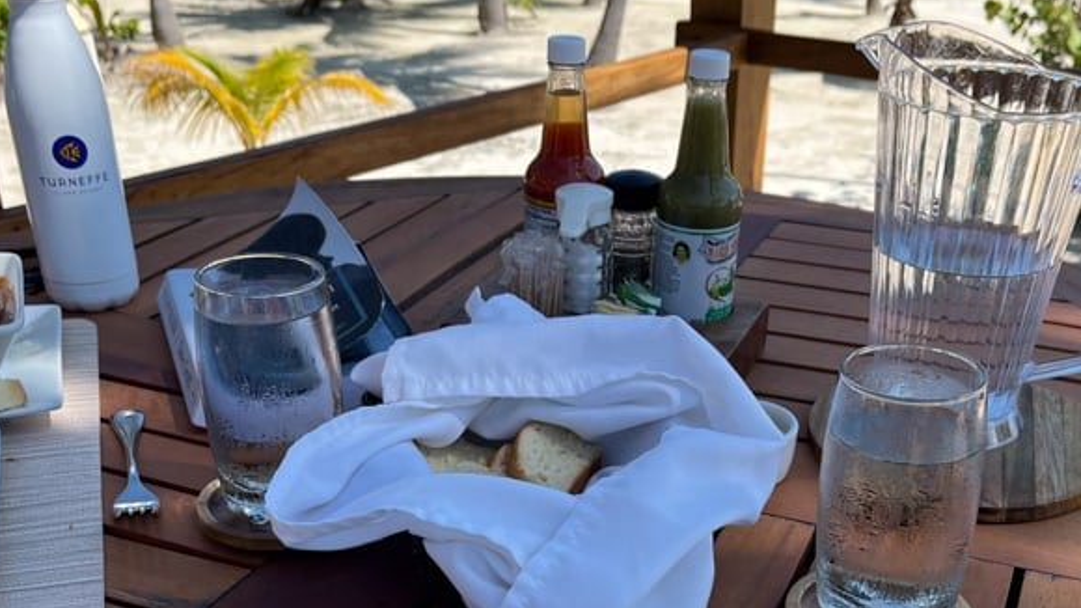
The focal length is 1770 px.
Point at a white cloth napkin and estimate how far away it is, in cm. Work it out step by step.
Position in the image: (539, 532)
Endpoints: (286, 457), (770, 491)
Apparent span = √((770 − 286)² + (491 − 457)²) = 485 px
True span ≈ 23.5 cm
Distance from the camera = focal length × true span / apparent span = 1770 × 23.5 / 485 = 85.8 cm
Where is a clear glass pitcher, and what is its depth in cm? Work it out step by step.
Position in the image: (985, 202)
Endpoints: (966, 30), (1011, 437)
Apparent span = √((1011 − 966)² + (437 − 30)²) = 409 px
True span ≈ 22.9 cm
Distance from the camera = focal length × true span / apparent span = 1770 × 22.9 / 409 = 99.1 cm
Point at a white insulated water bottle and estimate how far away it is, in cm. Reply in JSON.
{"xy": [62, 140], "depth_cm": 110.3}
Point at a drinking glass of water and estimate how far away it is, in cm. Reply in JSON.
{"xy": [901, 495], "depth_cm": 79.5}
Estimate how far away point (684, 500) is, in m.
0.837
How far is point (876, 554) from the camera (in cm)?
81.3
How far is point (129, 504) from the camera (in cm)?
92.3
